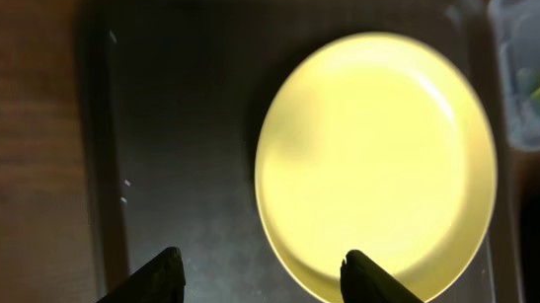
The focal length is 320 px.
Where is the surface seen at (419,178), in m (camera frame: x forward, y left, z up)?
(0.243, -0.112, -0.020)

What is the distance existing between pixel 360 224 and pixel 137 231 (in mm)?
148

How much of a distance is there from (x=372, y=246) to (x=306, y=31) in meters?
0.158

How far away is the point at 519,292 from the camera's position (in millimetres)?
272

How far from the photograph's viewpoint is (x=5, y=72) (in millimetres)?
170

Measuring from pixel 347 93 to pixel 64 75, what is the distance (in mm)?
176

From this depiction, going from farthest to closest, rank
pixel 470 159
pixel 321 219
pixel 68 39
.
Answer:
pixel 470 159 → pixel 321 219 → pixel 68 39

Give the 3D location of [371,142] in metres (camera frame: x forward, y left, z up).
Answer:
(0.231, -0.073, 0.006)

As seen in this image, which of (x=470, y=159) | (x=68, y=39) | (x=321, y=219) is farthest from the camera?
(x=470, y=159)

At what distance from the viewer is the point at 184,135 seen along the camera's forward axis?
195 millimetres

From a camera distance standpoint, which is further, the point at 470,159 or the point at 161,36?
the point at 470,159

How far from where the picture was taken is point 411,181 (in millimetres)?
241

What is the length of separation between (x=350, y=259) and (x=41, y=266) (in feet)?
0.566

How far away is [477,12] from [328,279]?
242mm

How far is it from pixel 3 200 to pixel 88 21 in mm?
110

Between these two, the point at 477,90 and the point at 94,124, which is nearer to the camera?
the point at 94,124

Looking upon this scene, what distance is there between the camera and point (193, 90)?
19.7cm

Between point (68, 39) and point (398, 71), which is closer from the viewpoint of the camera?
point (68, 39)

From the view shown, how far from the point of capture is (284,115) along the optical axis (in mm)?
207

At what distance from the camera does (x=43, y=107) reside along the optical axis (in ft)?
0.572

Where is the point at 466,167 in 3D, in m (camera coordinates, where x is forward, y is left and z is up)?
(0.248, -0.151, -0.012)

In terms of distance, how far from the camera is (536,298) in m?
0.264

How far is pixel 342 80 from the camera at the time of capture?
0.733 feet
